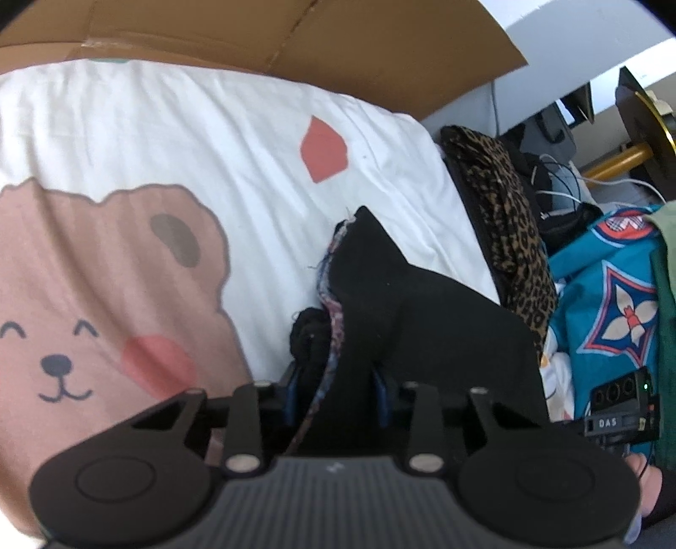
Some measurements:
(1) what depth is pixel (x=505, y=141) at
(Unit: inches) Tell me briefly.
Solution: Seen from the camera, pixel (x=505, y=141) lies at a depth of 19.5 in.
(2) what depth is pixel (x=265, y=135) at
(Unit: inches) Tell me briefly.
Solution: Seen from the camera, pixel (x=265, y=135) lies at a depth of 8.7 in.
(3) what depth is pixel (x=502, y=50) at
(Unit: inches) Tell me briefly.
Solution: Seen from the camera, pixel (x=502, y=50) lies at a depth of 9.3 in.
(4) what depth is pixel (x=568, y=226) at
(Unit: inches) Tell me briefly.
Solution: Seen from the camera, pixel (x=568, y=226) lies at a depth of 18.7 in.
